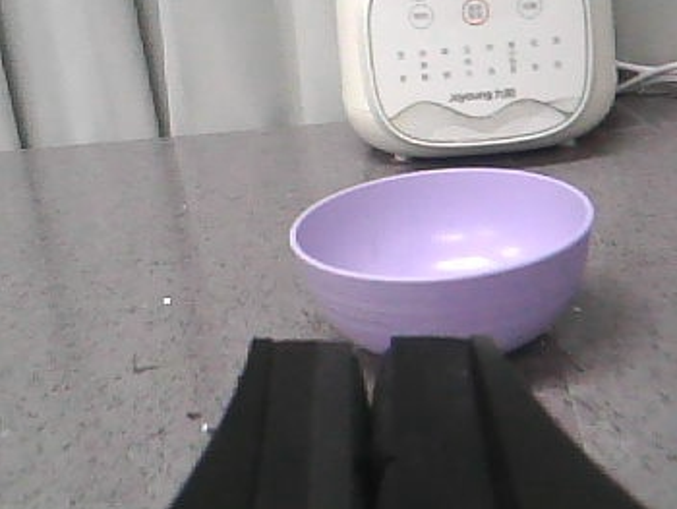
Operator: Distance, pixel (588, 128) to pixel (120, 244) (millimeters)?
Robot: I'd say 326 mm.
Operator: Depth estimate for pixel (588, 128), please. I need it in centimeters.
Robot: 66.2 cm.
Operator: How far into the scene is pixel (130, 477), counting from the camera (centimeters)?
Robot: Depth: 37.7 cm.
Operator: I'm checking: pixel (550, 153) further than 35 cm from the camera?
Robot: yep
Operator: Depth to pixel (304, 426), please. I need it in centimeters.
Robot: Pixel (304, 426) sits about 9.7 cm away.
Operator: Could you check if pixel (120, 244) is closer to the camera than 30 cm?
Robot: nope
